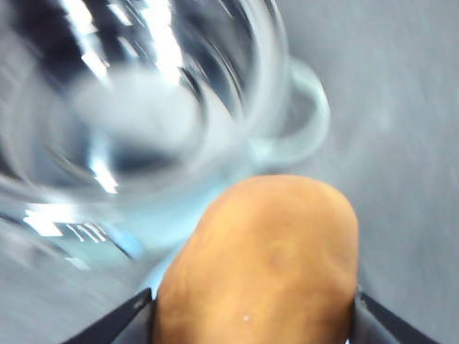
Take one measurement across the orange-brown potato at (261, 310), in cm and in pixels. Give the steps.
True size ≈ 5.5 cm
Edge pixels: (158, 297), (350, 322)
Size in the image = √((350 − 158)² + (322 − 297)²) = 194 px
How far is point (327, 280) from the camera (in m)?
0.112
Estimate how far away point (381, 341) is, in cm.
10.2
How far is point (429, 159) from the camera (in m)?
0.410
